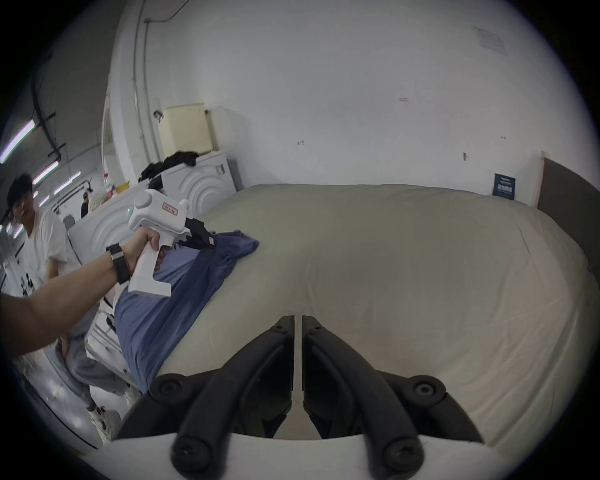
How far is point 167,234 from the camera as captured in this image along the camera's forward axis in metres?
0.272

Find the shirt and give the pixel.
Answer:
(168,309)

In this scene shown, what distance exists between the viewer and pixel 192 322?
1.014ft

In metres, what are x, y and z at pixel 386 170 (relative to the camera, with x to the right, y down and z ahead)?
(0.484, -0.391, 0.875)

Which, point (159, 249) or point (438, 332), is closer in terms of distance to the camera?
point (438, 332)

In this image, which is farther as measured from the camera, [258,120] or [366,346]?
[258,120]

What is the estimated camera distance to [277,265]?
1.410 feet

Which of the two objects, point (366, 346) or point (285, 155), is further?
point (285, 155)

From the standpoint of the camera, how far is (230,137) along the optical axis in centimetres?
123.9

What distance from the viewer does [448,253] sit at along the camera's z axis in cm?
33.2

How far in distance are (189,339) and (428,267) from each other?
0.519 m

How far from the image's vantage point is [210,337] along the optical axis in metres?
0.277

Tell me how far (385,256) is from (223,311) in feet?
1.230

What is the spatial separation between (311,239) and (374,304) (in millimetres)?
265

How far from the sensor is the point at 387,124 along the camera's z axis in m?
0.735

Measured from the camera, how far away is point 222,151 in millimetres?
1161

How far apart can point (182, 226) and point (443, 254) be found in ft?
1.870

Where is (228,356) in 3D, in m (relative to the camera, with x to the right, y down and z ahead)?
(-0.120, 0.195, 0.242)
